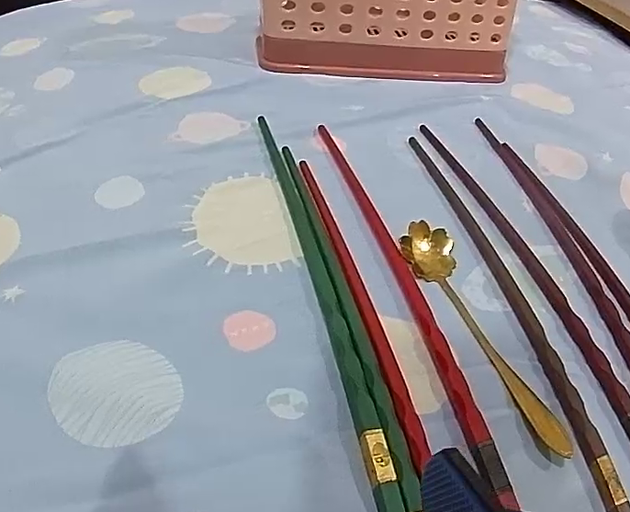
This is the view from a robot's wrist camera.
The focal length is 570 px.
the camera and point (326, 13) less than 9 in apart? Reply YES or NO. NO
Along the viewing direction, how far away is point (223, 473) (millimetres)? Approximately 170 mm.
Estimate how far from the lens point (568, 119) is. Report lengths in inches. Close to 14.3 in.
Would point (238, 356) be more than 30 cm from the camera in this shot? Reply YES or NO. NO
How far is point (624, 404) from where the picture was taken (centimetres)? 19.7 cm.
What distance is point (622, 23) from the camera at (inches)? Approximately 20.0 in.
